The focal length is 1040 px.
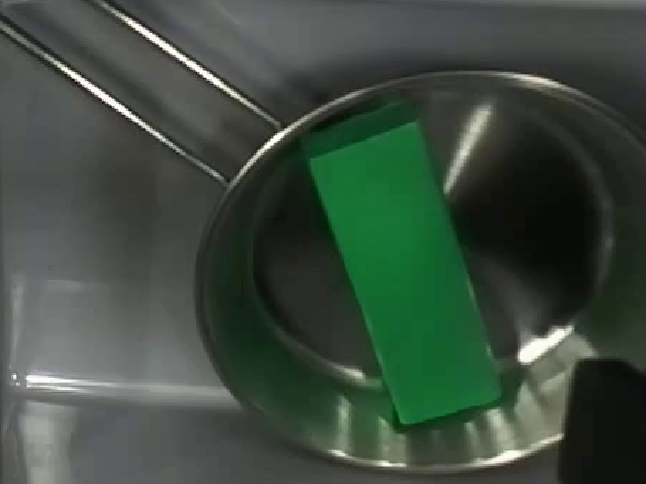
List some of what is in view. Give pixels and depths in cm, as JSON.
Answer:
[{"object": "silver pan", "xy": [543, 220], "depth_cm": 29.0}, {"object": "green block", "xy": [405, 270], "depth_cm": 28.2}]

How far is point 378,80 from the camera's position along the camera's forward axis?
0.273m

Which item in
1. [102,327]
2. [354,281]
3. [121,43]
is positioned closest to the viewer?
[121,43]

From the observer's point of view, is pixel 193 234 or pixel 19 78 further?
pixel 193 234

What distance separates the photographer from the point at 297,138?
26.8 cm

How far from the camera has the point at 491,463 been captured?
305mm

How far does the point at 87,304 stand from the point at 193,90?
0.248 feet

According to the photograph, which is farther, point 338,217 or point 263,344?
point 263,344

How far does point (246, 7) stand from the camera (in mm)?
260

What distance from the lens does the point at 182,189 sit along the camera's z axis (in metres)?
0.286

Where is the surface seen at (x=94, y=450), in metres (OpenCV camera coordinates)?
(-0.066, 0.061, 0.298)

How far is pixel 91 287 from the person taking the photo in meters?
0.300

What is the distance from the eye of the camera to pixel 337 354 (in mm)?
312

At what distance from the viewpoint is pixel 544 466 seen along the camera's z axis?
32.4 cm

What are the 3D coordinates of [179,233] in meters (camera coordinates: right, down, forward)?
(-0.040, -0.003, 0.293)

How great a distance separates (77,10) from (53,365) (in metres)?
0.114

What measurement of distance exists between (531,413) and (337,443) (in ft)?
0.174
